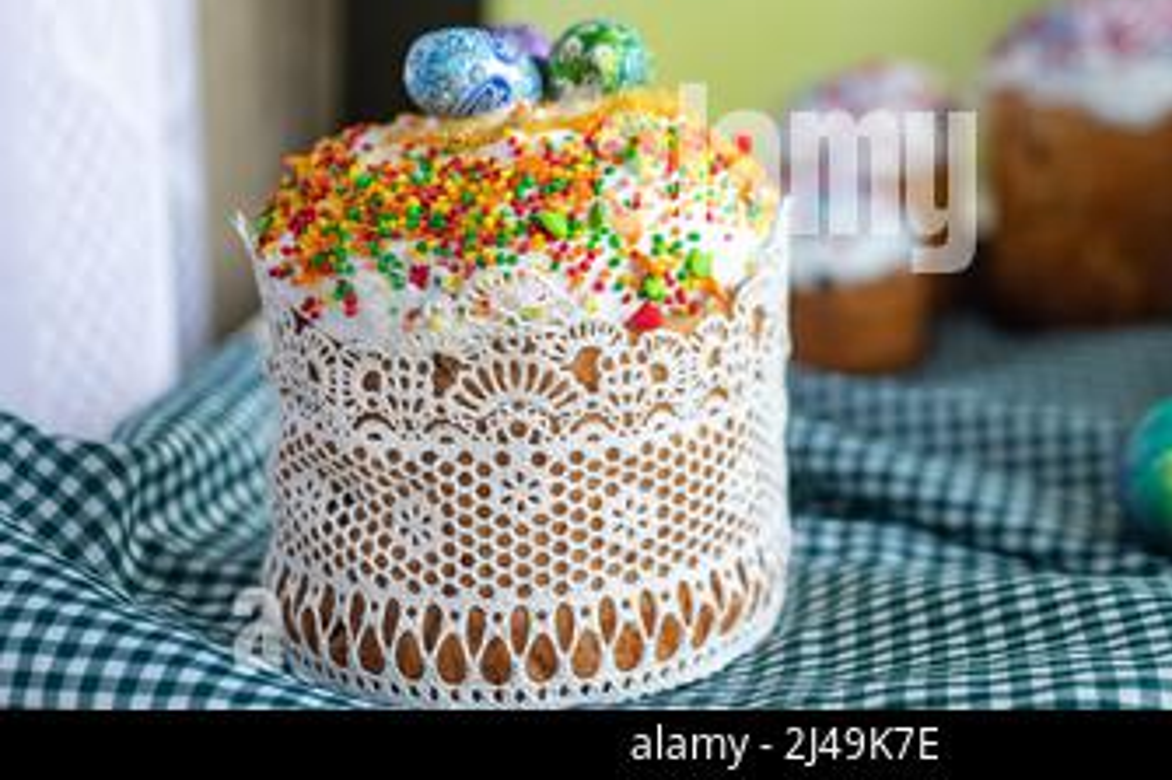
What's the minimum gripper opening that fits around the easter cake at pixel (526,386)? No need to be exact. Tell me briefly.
I'd put it at 12 cm.
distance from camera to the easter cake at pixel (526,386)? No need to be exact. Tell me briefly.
Roughly 65 cm from the viewpoint.
